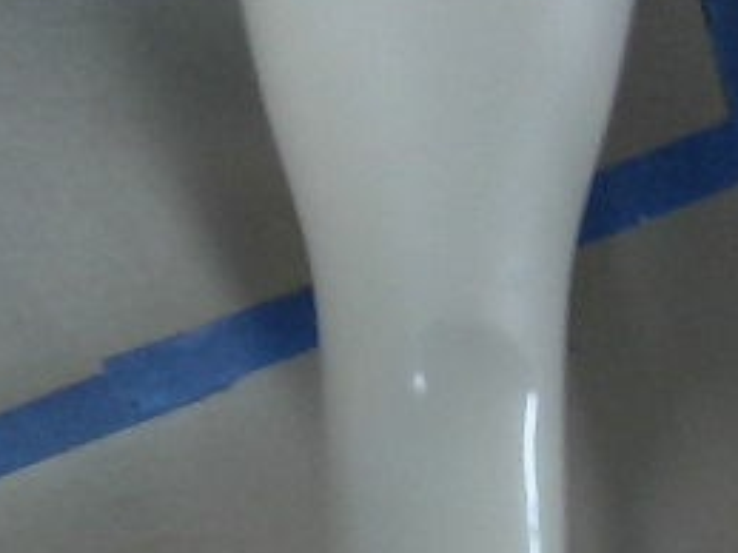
Prompt: Say which is more distant from the camera: the spot at pixel (520,543) or the spot at pixel (594,277).
Response: The spot at pixel (594,277)

Prompt: Can you see whether the spot at pixel (198,255) or the spot at pixel (377,138) is farther from the camera?
Response: The spot at pixel (198,255)

Prompt: am i right that the spot at pixel (64,4) is further from camera than the spot at pixel (639,460)
Response: No

Prompt: Is the gap between the camera and the spot at pixel (106,468) smaller than 10 in?
Response: Yes

